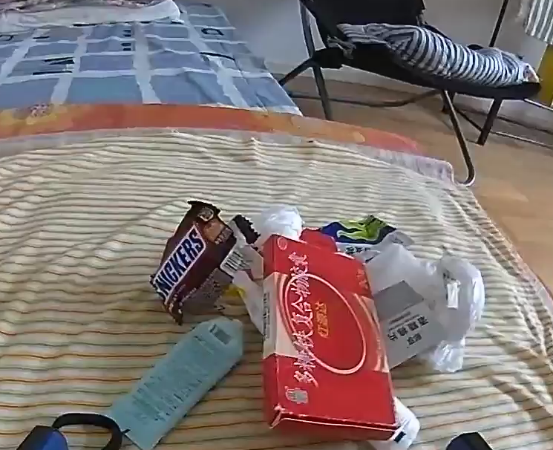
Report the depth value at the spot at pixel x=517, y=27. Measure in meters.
1.870
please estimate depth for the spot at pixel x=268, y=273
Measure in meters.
0.292
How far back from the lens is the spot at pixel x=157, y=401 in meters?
0.246
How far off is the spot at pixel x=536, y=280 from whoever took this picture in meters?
0.477
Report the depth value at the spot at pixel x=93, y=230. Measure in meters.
0.359
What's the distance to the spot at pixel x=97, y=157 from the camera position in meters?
0.447
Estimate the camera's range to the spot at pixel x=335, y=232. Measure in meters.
0.395
